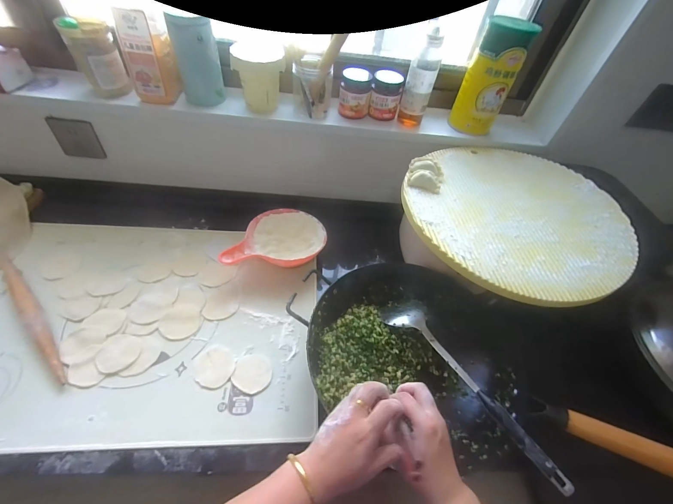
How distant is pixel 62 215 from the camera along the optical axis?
0.876 m

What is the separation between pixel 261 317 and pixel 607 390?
0.690m

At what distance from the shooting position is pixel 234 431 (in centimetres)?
46.4

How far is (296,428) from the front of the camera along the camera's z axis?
47.3 centimetres

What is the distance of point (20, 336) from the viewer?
527mm

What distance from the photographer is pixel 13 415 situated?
17.84 inches

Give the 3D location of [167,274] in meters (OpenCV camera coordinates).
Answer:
(-0.356, 0.048, 0.637)

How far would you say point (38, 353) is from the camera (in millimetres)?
502

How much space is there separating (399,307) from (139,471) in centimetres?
47.6

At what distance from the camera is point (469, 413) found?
0.496 meters

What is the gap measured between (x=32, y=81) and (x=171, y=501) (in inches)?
33.50

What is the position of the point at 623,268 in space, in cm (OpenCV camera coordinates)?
(45.7, 2.6, 48.0)

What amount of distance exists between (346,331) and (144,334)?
1.189ft

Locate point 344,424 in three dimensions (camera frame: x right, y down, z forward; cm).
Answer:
(0.8, 19.1, 33.4)

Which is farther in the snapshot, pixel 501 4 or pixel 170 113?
pixel 501 4

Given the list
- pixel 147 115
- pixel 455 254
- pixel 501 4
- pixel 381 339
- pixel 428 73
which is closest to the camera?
pixel 455 254

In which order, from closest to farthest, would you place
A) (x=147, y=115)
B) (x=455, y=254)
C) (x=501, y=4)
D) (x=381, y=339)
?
(x=455, y=254), (x=381, y=339), (x=147, y=115), (x=501, y=4)

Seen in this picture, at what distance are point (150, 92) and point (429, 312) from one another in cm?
73.7

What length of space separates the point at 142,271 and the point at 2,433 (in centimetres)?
30.7

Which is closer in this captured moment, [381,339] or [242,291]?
[381,339]

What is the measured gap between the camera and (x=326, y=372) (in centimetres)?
48.3

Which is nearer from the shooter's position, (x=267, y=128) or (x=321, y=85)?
(x=321, y=85)

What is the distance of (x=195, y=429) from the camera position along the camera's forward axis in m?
0.462
